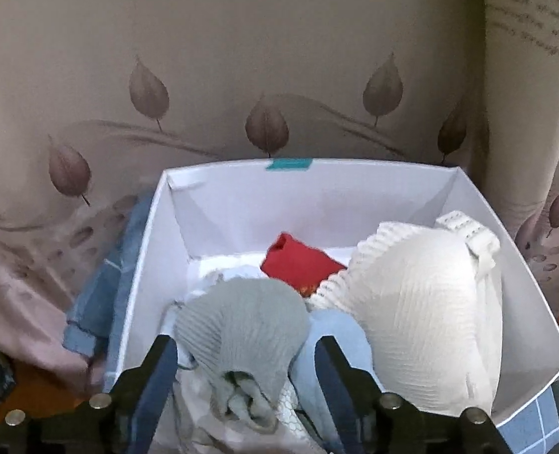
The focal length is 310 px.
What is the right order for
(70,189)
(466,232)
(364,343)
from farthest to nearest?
(70,189) > (466,232) > (364,343)

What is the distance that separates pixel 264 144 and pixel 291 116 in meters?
0.062

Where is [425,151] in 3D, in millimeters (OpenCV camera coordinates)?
(231, -122, 437)

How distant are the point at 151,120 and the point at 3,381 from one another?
2.726 ft

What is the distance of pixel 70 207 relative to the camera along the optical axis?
37.0cm

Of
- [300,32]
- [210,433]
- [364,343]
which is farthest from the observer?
[300,32]

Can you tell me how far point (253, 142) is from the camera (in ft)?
1.386

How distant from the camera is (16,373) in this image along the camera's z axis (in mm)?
574

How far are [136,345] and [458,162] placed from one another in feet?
1.726

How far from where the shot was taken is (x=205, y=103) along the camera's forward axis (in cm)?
36.3

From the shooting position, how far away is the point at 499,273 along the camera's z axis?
21.8cm

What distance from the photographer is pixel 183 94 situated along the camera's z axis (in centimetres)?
34.8

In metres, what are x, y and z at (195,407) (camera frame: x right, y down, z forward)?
(-0.049, 0.108, 0.156)

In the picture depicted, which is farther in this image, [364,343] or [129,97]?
[129,97]

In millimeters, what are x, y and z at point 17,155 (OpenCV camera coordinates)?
(-333, -106, 282)

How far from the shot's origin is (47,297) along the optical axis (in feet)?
1.396

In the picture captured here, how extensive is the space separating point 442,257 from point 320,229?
0.143 m

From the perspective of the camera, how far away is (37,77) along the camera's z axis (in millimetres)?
251

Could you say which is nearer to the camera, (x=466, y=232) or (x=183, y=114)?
(x=466, y=232)

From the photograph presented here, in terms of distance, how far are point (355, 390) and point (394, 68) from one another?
1.176 feet

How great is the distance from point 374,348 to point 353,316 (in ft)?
0.093

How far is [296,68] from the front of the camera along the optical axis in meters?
0.326

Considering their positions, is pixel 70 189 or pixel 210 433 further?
pixel 70 189
